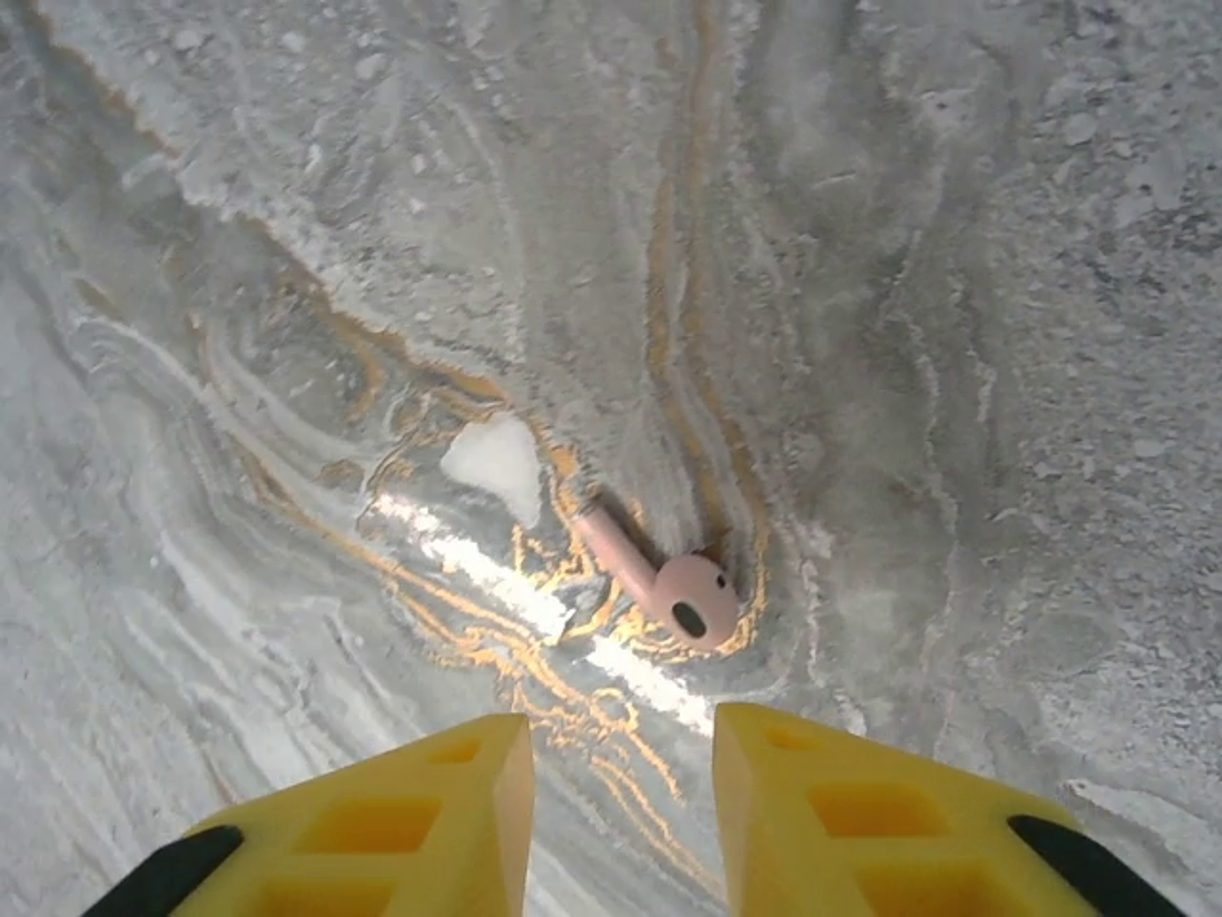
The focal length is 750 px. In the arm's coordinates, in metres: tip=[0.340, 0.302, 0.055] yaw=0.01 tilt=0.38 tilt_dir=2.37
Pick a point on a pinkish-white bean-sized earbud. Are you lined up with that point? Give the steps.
Pinkish-white bean-sized earbud: at (690, 597)
Where the gripper would land: (678, 630)
Error right in the picture ≈ 0.002 m
Error up in the picture ≈ 0.006 m
Picture right, in the arm's axes = (cos(yaw), sin(yaw)) = (cos(0.01), sin(0.01)) = (1.000, 0.010)
Picture up, in the arm's axes = (-sin(yaw), cos(yaw)) = (-0.010, 1.000)
Move = error right · picture right + error up · picture up = 0.002 · (1.000, 0.010) + 0.006 · (-0.010, 1.000) = (0.002, 0.006) m
Target = tip + move = (0.340, 0.302) + (0.002, 0.006) = (0.342, 0.308) m
Distance to move = √(0.002² + 0.006²) = 0.006 m
Lined up (within 0.02 m)? 0.006 < 0.02, so yes
